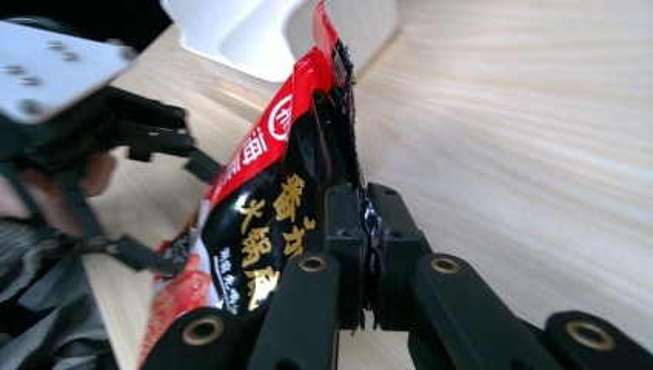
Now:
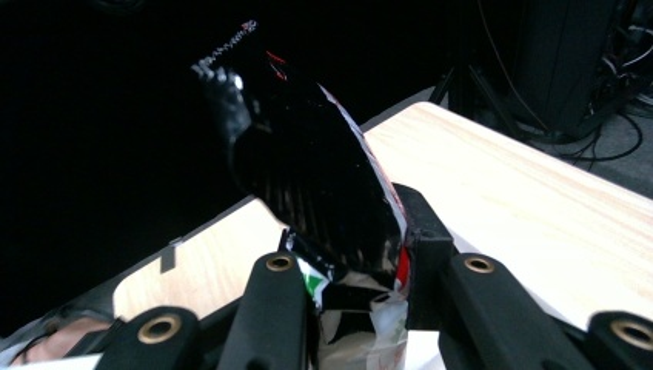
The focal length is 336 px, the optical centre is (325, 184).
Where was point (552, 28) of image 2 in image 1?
out of view
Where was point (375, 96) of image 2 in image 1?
out of view
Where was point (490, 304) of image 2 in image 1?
on the gripper
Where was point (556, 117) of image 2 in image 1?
out of view
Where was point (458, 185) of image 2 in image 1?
out of view
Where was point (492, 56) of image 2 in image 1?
out of view
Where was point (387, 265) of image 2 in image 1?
moved
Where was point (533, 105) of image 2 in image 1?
out of view
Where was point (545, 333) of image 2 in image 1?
on the gripper
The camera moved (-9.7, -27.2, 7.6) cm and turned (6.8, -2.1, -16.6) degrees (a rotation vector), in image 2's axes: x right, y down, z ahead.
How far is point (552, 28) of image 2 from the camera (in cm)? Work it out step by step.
Same point in image 1: out of view, so can't triangulate
Estimated depth ≈ 109.5 cm
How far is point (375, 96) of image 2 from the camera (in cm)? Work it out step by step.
Same point in image 1: out of view, so can't triangulate
Estimated depth ≈ 116.4 cm
